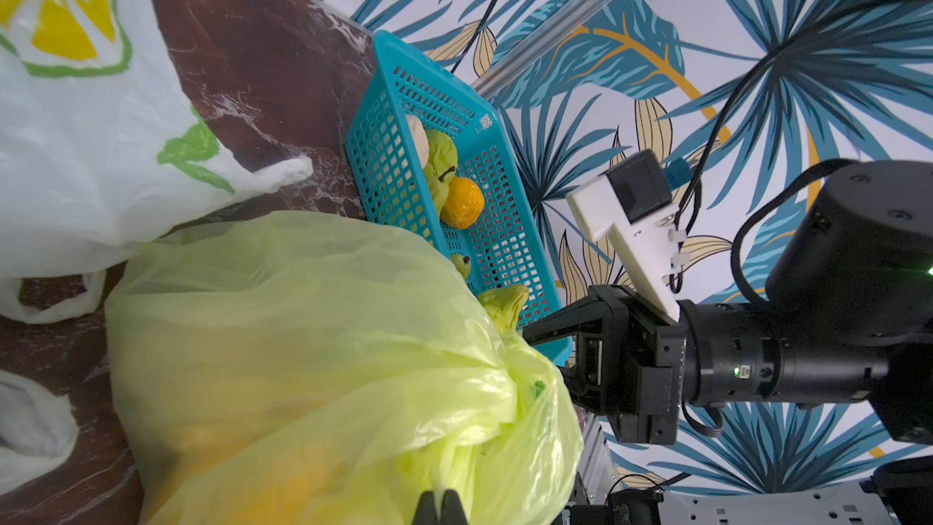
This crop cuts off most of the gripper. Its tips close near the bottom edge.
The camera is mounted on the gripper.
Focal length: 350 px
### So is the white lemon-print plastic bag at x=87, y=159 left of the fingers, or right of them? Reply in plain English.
My answer: left.

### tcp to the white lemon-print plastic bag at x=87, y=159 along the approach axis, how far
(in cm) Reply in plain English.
That'd be 8.2 centimetres.

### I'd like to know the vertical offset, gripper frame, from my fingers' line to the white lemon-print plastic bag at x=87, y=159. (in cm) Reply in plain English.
Jog 7.5 centimetres up.

